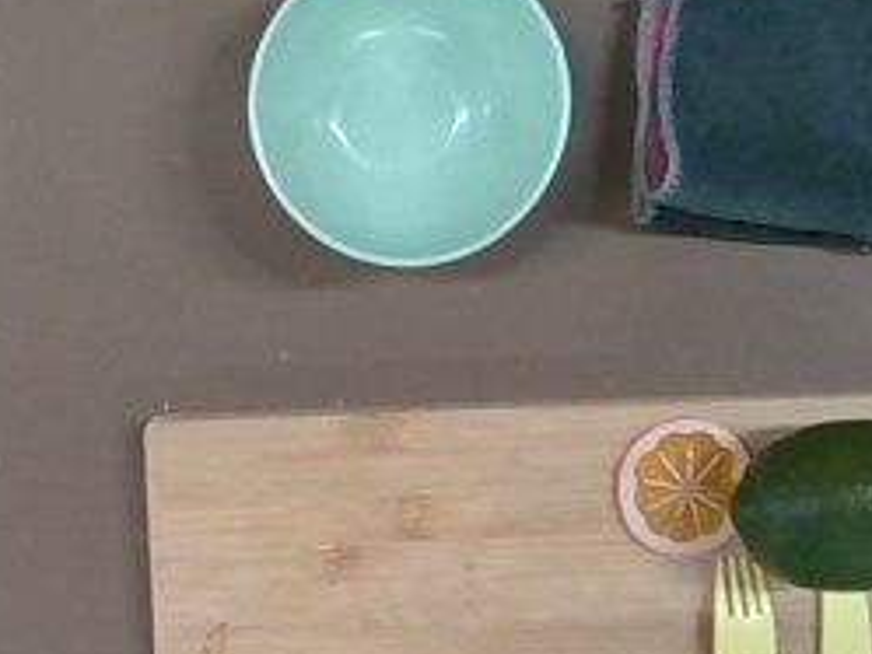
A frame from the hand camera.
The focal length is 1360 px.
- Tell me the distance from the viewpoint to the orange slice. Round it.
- 56cm
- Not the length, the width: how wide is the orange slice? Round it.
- 5cm
